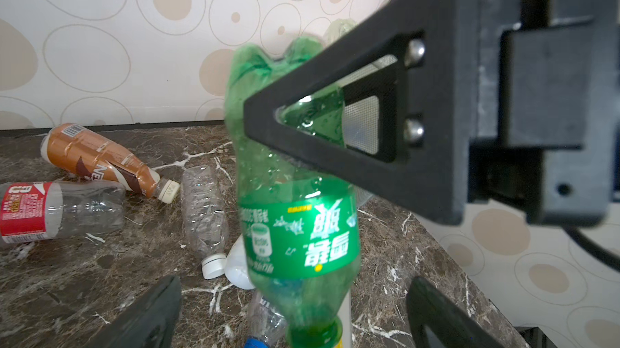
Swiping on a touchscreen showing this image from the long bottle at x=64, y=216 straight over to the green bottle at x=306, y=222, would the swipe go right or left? right
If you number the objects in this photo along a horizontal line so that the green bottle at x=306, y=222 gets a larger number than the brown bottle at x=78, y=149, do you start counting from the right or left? left
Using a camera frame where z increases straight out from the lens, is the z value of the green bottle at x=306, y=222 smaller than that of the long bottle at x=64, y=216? yes
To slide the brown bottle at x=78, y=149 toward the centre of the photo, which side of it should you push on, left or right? left
